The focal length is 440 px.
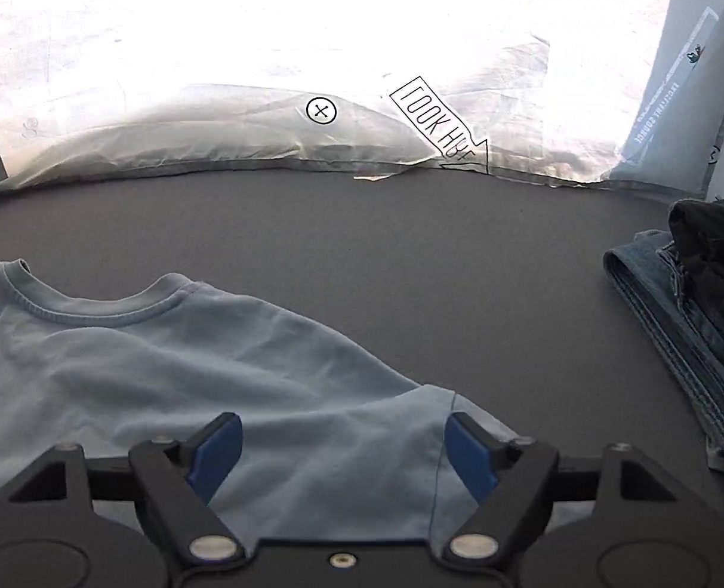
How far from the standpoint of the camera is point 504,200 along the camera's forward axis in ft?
1.324

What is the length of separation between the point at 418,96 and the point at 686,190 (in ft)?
1.220

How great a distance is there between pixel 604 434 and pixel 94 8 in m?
0.500

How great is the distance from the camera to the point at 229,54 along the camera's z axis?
34.8cm

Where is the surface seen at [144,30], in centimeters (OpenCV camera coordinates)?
(-18.4, -22.9, 30.0)

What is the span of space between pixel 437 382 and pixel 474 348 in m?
0.038

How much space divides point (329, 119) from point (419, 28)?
0.123 meters

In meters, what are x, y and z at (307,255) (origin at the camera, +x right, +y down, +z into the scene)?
(-0.040, -0.028, 0.324)

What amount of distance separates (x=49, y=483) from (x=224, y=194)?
331mm

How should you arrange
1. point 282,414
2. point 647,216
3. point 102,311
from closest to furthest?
1. point 282,414
2. point 102,311
3. point 647,216

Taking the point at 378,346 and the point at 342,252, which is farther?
the point at 342,252

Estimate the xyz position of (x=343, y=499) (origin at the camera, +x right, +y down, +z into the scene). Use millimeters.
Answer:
(-8, 97, 194)

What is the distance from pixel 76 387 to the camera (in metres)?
0.222

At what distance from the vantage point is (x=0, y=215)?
33.5 centimetres

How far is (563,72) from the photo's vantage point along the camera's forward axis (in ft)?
1.234

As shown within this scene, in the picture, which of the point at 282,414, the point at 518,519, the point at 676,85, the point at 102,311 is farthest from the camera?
the point at 676,85

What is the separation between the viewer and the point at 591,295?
0.324m

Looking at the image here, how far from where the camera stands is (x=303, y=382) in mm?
247

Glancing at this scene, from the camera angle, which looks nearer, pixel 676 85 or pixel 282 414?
pixel 282 414

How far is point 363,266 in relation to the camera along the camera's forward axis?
0.320 m

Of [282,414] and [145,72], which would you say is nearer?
[282,414]

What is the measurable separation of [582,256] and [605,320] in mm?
74

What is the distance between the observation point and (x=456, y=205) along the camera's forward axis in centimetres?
38.6
